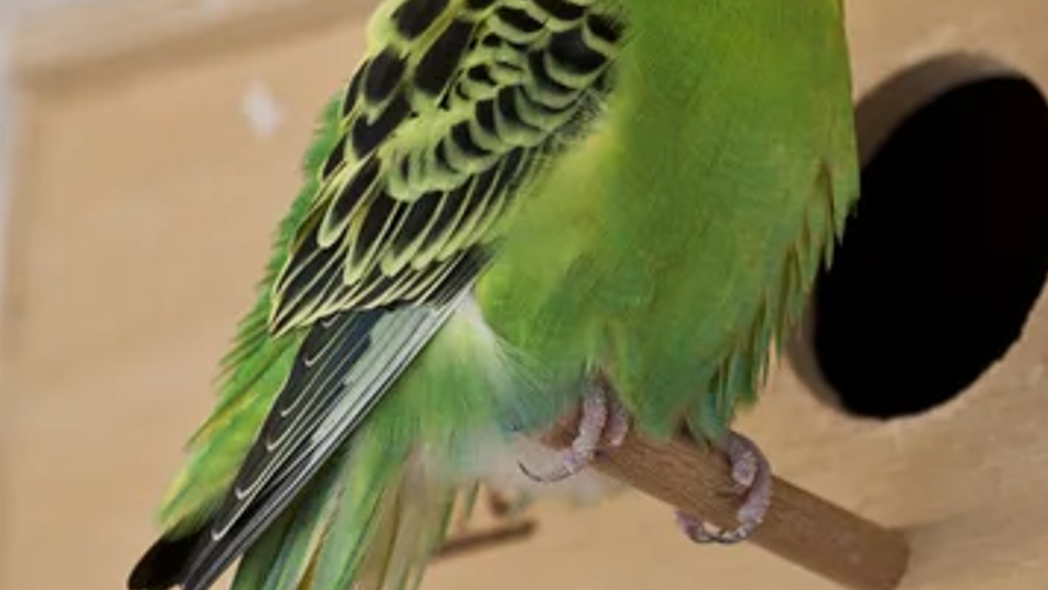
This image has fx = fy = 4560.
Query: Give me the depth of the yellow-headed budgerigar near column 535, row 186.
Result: 62.9 centimeters
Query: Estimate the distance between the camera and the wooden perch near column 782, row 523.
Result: 63.1 centimeters
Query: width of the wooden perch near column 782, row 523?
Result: 1.0 centimeters
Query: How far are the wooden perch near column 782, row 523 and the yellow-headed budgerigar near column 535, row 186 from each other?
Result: 5.8 centimeters
